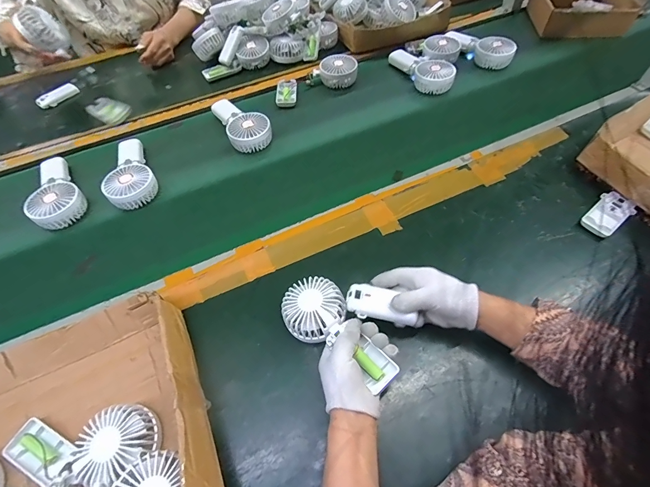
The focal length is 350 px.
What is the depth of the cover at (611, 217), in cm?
57.6
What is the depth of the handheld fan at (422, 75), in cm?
82.6
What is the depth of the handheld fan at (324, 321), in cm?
45.5
